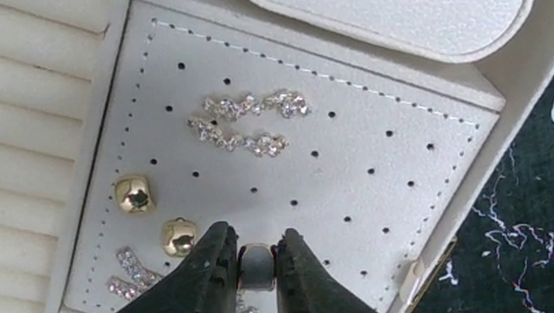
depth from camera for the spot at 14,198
Approx. 17.0 cm
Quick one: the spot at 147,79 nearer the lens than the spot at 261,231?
Yes
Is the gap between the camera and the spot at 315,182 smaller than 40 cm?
Yes
